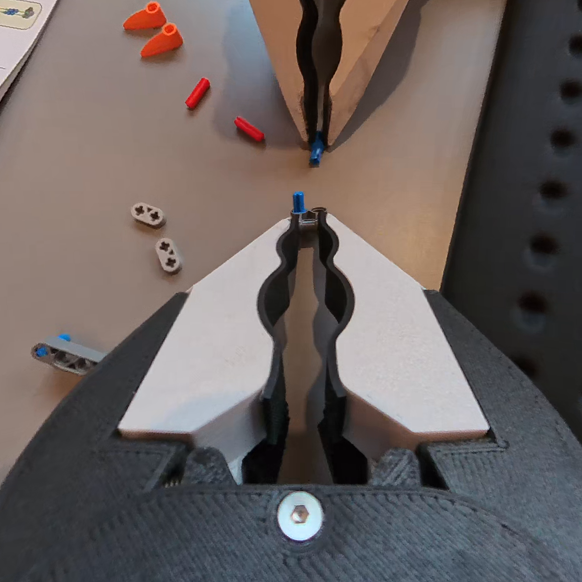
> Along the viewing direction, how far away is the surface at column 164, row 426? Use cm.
6.9
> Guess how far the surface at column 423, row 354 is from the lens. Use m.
0.079
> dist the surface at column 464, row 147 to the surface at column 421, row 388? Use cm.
12.8
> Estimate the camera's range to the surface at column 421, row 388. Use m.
0.072
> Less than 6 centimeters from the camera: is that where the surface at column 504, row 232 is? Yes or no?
no
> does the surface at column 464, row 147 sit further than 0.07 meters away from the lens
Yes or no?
yes
